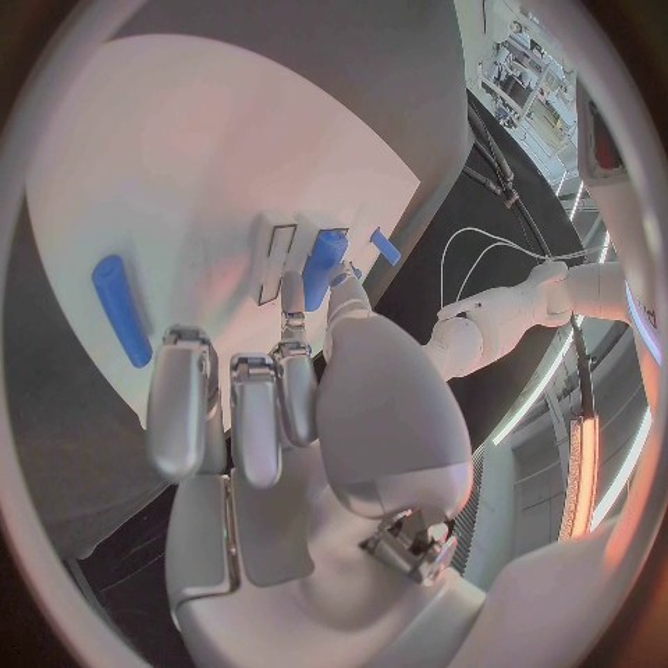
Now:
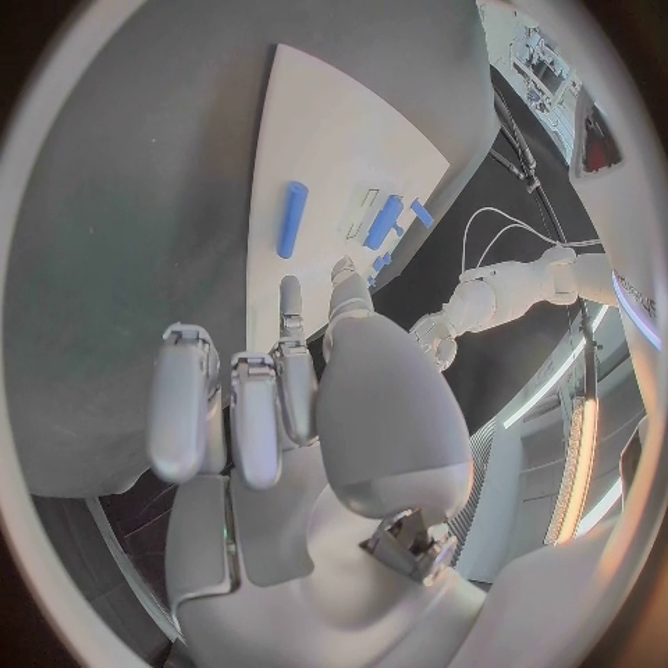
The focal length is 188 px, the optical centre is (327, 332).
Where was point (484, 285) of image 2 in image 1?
[469, 323]
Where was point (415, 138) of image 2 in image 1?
[361, 137]
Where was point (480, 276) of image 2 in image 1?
[463, 310]
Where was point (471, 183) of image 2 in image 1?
[445, 204]
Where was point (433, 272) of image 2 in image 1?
[409, 304]
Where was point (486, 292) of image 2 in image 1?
[471, 332]
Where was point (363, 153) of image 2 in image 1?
[251, 169]
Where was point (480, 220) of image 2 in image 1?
[459, 242]
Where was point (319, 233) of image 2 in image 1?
[210, 309]
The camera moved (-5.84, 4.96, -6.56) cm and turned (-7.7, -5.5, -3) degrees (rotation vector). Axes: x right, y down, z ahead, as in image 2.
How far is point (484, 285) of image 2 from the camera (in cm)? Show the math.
In image 1: (469, 323)
Lens distortion: too large to triangulate
Estimated depth ≈ 31.5 cm
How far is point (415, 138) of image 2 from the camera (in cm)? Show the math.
In image 1: (361, 137)
Lens distortion: too large to triangulate
Estimated depth ≈ 15.4 cm
